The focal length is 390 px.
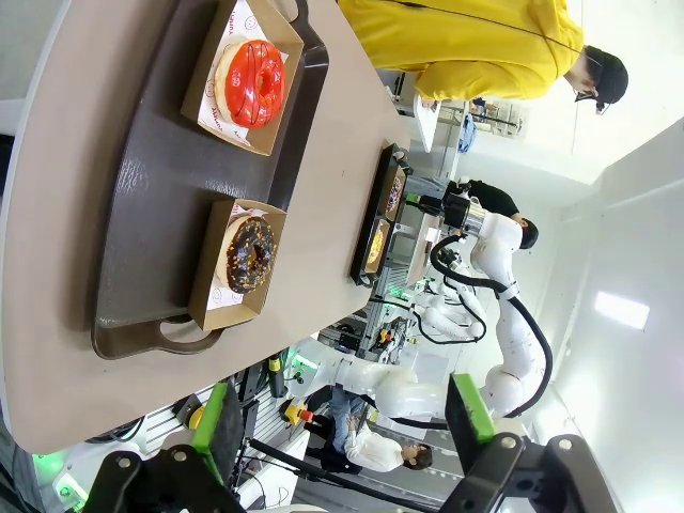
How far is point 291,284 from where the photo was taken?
2.179 feet

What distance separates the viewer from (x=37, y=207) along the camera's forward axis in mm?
209

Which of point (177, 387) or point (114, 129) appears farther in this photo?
point (177, 387)

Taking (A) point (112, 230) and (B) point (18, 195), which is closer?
(B) point (18, 195)

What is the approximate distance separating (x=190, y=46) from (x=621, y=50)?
15.016ft

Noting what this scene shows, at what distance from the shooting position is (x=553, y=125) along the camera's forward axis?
3.982 m

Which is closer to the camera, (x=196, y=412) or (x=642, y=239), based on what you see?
(x=196, y=412)

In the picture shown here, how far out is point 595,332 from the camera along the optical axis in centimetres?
310.0

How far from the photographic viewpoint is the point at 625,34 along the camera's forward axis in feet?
9.046

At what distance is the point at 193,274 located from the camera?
0.402m

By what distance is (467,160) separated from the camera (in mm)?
4568

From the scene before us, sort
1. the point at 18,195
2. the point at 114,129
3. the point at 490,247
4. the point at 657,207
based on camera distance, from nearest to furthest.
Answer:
the point at 18,195 → the point at 114,129 → the point at 490,247 → the point at 657,207

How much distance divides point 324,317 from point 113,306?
2.012 ft

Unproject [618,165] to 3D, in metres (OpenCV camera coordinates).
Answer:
(2.932, -1.020, 3.267)

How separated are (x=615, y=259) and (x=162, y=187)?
12.732 ft

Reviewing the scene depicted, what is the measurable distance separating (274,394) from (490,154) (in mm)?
4139

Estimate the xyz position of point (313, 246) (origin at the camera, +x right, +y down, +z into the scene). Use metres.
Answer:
(-0.051, -0.028, 0.712)

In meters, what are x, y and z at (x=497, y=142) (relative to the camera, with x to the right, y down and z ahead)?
(1.892, -1.438, 4.279)

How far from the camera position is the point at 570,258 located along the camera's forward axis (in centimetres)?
423.8

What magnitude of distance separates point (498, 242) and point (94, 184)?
39.28 inches

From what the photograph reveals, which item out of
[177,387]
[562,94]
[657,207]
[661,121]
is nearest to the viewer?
[177,387]

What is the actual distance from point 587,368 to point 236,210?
3763 mm

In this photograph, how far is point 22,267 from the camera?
207 millimetres
